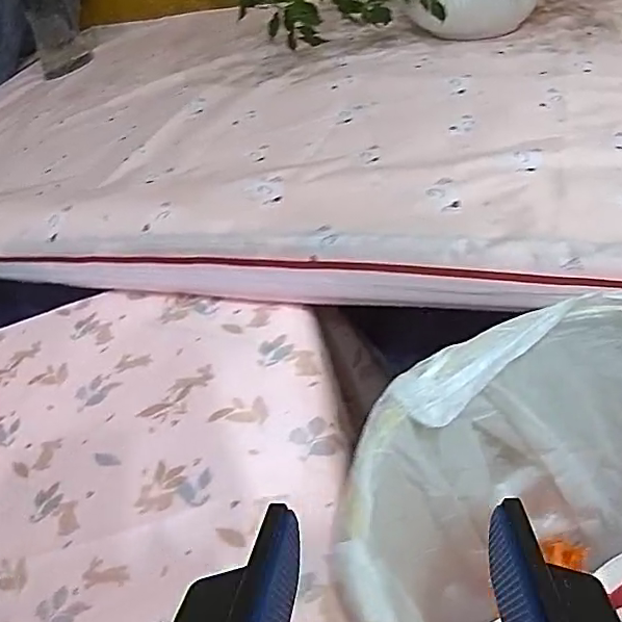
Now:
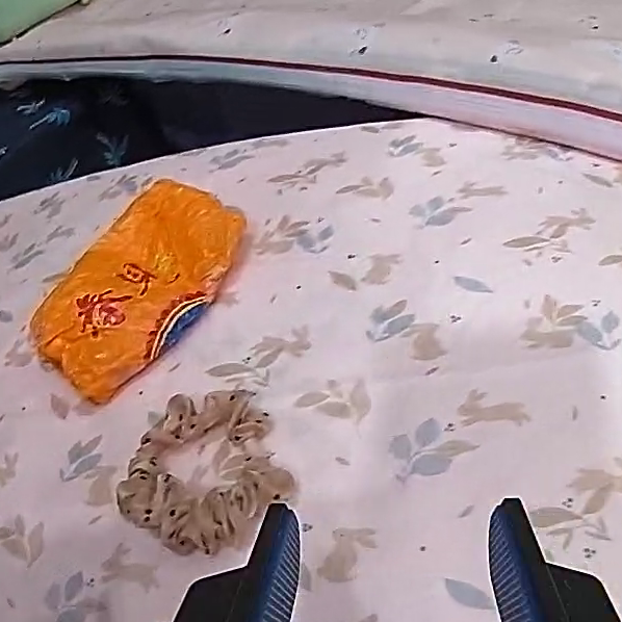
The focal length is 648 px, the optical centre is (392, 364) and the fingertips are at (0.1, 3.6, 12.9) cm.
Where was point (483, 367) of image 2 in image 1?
[104, 536]
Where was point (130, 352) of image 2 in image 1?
out of view
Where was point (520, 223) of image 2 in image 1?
[154, 391]
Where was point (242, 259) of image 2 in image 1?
out of view
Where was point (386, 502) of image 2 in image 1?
out of view
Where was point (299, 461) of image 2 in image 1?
out of view
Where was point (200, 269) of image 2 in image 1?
out of view
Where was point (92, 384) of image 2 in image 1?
out of view
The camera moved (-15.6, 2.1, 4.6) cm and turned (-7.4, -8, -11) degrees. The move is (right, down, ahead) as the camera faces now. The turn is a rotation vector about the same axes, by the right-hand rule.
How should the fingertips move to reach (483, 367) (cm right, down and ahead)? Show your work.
In image 1: (104, 536)
Lens distortion: too large to triangulate
Depth ≈ 28.3 cm
Right of the camera = (x - centre x) · depth / focal length = (483 - 392) · 28.3 / 648 = 4.0 cm
Down from the camera = (y - centre y) · depth / focal length = (367 - 364) · 28.3 / 648 = 0.1 cm
From the fingertips = (right, down, depth) - fingertips = (4.0, 0.1, 28.3) - (0.1, 3.6, 12.9) = (3.9, -3.5, 15.4) cm
Between the fingers? no
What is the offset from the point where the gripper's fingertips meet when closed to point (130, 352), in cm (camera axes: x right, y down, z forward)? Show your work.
In image 1: out of view, so can't triangulate
Depth ≈ 30.4 cm
Right of the camera ≈ -13.0 cm
Down from the camera ≈ -0.6 cm
From the fingertips = (right, down, depth) - fingertips = (-13.0, -0.6, 30.4) - (0.1, 3.6, 12.9) = (-13.1, -4.2, 17.5) cm
Between the fingers? no
